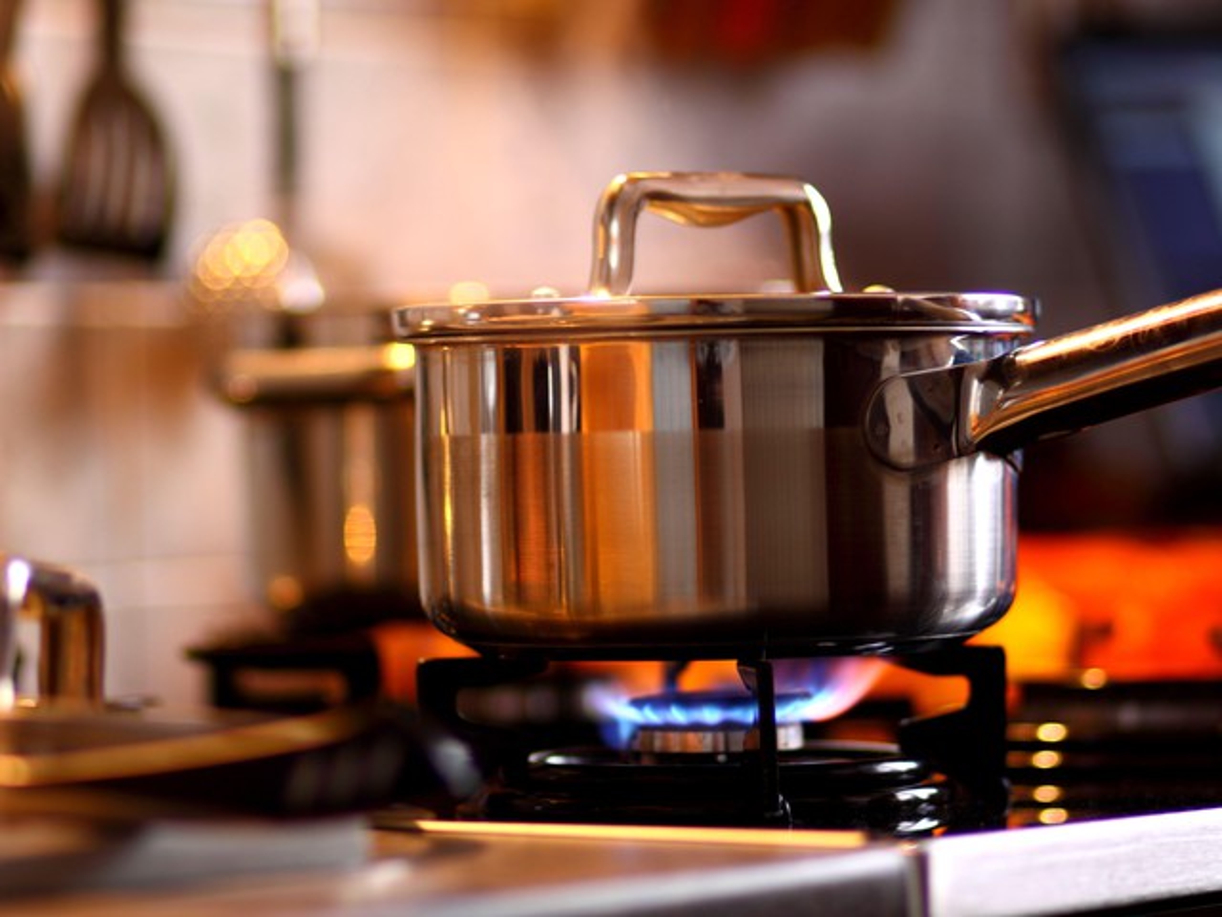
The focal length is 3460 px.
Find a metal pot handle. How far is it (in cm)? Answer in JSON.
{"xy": [711, 213], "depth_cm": 97.7}
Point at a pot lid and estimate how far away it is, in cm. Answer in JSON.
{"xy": [715, 310], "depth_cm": 89.7}
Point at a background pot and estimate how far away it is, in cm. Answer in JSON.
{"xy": [329, 470], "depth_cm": 141.7}
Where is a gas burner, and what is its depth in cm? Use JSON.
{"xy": [739, 755], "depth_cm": 94.2}
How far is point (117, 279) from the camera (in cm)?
157.7
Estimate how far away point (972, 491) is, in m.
0.927
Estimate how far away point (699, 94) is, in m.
1.867
